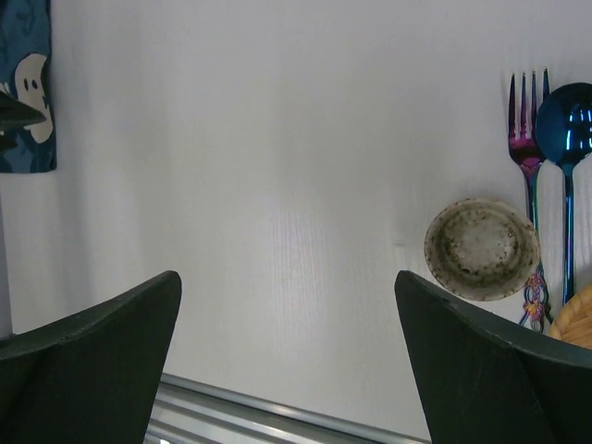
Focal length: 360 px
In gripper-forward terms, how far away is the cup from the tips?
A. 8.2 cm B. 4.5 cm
A.
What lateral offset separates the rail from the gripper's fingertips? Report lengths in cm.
left: 1.6 cm
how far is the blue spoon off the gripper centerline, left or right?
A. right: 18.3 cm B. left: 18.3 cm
A.
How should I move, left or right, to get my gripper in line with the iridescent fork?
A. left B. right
B.
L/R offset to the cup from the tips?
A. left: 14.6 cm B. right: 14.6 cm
B.
